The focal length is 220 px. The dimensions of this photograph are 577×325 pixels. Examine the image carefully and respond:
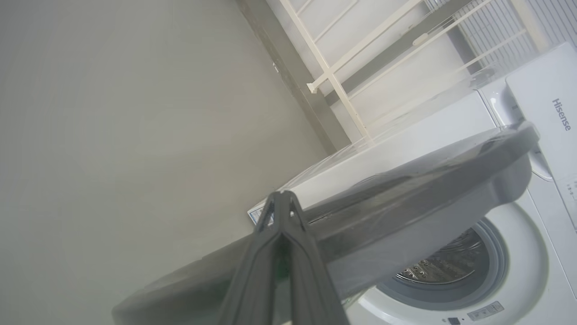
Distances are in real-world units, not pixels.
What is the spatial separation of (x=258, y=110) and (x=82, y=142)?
705mm

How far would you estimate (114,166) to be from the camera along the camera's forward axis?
56.8 centimetres

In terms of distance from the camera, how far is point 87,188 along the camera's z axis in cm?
50.7

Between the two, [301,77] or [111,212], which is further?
[301,77]

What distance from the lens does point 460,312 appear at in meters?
0.493

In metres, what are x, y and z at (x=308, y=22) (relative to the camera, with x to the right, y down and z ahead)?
(0.113, -0.682, 1.105)

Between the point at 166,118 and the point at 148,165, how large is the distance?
18.7 cm

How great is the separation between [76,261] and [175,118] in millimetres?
479

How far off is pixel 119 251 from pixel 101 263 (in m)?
0.040

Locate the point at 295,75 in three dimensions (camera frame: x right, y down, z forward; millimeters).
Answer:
(53, -465, 1257)

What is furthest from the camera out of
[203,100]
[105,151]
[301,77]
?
[301,77]

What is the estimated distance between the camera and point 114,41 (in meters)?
0.725

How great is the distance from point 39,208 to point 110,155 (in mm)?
186

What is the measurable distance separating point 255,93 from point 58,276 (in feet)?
3.203

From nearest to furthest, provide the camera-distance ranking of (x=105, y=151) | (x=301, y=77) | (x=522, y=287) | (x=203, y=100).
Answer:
(x=522, y=287), (x=105, y=151), (x=203, y=100), (x=301, y=77)

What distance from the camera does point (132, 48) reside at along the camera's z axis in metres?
0.763

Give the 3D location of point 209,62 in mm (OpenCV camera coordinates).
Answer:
(-350, -434, 1010)

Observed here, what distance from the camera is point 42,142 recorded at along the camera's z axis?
481 mm

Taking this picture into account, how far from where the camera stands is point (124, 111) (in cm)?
65.2

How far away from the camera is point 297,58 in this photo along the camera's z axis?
1237 mm

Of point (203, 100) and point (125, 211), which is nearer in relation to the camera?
point (125, 211)

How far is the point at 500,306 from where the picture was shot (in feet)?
1.437
